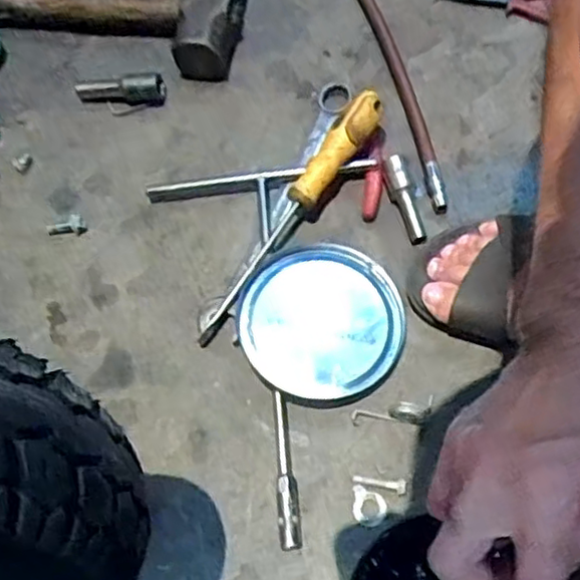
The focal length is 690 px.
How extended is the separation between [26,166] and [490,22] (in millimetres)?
459

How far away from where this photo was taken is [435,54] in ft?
2.20

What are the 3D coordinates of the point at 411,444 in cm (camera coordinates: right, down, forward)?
(9.2, 11.6, 50.4)

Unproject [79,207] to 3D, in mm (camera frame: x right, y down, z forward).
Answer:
(-179, -70, 622)

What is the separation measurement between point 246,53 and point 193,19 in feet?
0.18

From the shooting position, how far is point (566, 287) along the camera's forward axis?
31.3cm

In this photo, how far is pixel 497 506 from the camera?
0.28 m

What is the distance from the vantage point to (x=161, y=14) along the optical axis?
691 millimetres

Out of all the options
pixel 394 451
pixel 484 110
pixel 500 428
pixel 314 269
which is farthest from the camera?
pixel 484 110

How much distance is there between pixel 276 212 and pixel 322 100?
12.8 cm

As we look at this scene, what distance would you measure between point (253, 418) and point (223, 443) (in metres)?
0.03

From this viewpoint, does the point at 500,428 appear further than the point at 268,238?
No

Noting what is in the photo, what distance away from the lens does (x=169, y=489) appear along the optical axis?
50.9cm

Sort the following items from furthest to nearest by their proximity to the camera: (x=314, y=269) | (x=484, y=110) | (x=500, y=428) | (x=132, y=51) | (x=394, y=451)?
(x=132, y=51), (x=484, y=110), (x=314, y=269), (x=394, y=451), (x=500, y=428)

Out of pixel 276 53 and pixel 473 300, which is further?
pixel 276 53

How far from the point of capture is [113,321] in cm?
57.6

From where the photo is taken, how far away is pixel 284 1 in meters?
0.72

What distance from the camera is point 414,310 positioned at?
0.54m

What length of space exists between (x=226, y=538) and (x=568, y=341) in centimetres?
29.8

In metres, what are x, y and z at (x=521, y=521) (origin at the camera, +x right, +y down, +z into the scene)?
(0.096, 0.096, 0.271)

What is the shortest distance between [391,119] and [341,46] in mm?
107

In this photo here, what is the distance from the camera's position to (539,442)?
279 mm
